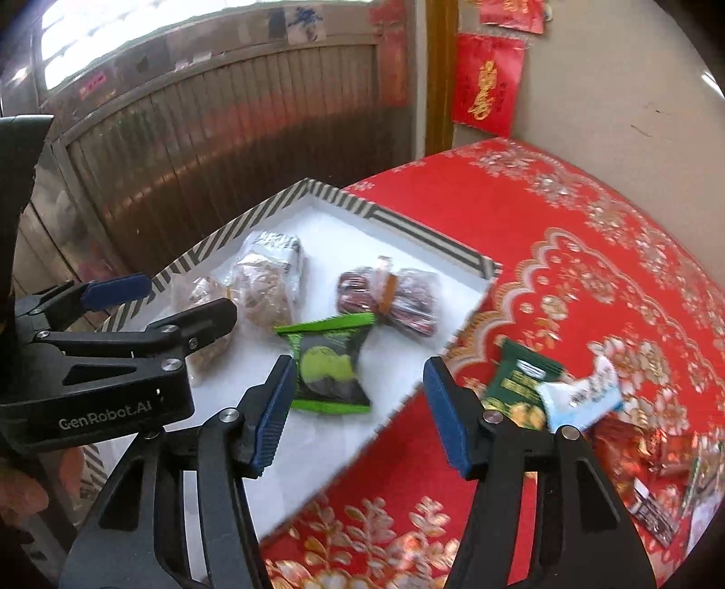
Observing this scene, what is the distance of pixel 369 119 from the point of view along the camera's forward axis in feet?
1.724

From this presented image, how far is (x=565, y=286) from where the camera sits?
0.707 feet

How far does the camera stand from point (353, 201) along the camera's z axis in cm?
25.6

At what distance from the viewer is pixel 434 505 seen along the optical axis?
12.2 centimetres

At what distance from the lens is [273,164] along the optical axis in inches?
18.09

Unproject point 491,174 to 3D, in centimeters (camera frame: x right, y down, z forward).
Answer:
(19.8, -18.3, 35.6)

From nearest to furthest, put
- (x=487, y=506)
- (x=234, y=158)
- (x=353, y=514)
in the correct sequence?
1. (x=487, y=506)
2. (x=353, y=514)
3. (x=234, y=158)

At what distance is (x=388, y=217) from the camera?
0.777 feet

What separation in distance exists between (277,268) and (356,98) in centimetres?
47.6

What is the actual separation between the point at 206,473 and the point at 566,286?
292 millimetres

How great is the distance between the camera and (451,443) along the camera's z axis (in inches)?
3.05

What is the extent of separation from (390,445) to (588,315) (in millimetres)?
209

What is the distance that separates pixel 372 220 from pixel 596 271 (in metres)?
0.255

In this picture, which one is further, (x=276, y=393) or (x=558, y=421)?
(x=558, y=421)

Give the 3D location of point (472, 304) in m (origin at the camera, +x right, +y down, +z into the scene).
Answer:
(0.087, 0.006, 0.203)

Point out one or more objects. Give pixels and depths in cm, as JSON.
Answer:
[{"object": "white-blue packet", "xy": [585, 394], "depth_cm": 12.4}, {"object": "dark green packet", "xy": [521, 385], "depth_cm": 15.2}, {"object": "white packet", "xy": [268, 286], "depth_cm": 18.8}]

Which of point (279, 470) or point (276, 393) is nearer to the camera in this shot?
point (276, 393)

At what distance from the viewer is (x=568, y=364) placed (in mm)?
167
